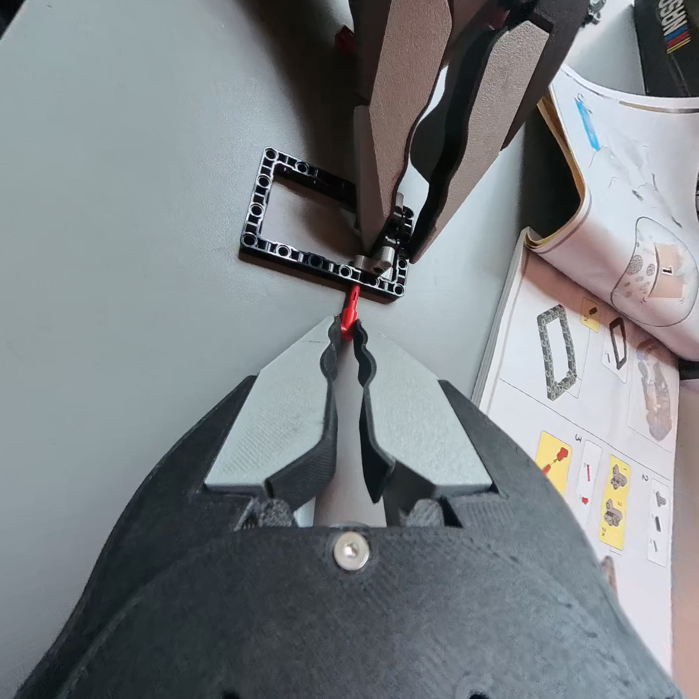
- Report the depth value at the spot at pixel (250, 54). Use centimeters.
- 15.9 cm
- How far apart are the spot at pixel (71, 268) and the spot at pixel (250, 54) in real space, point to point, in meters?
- 0.146 m
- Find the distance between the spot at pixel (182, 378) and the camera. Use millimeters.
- 125 mm
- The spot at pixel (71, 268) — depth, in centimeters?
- 11.7 cm
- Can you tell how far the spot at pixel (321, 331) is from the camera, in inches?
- 4.8 in
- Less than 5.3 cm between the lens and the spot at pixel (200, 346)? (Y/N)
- N
